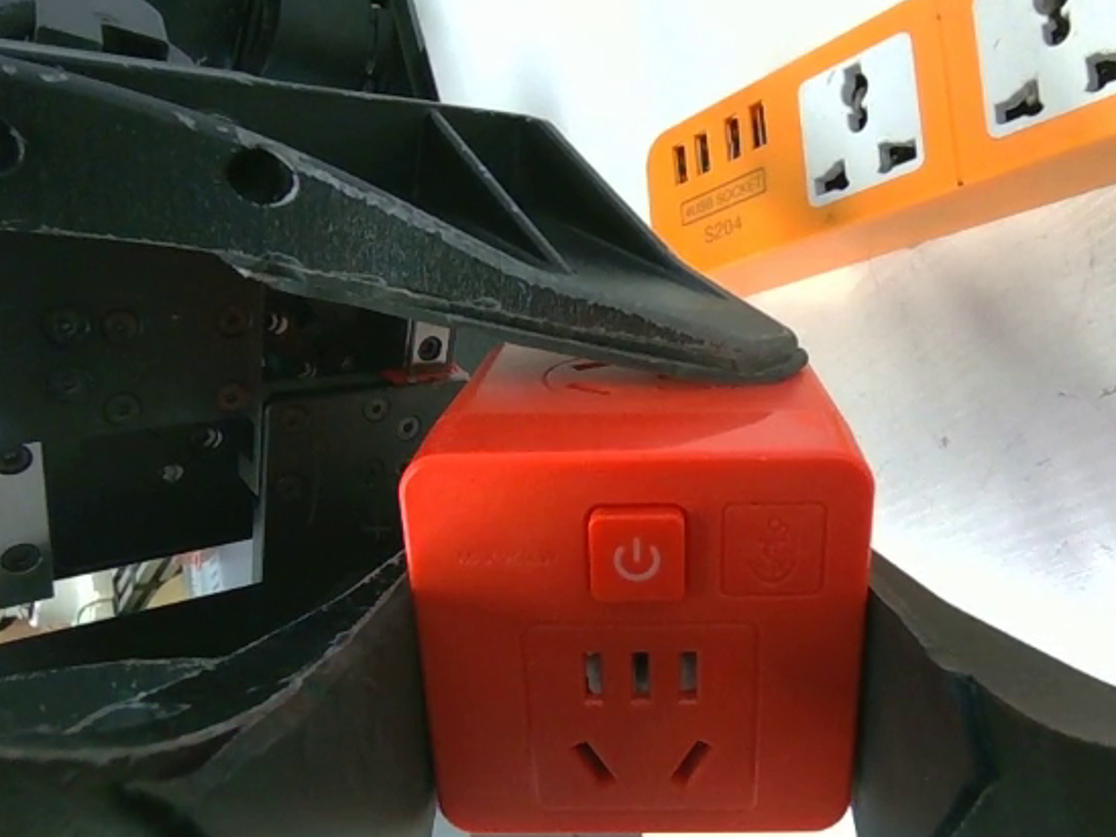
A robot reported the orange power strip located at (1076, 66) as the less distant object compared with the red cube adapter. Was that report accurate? no
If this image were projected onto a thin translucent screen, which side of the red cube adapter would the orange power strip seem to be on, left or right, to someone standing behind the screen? left
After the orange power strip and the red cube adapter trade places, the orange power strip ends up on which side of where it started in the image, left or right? left
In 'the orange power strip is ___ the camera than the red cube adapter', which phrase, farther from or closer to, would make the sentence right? farther from
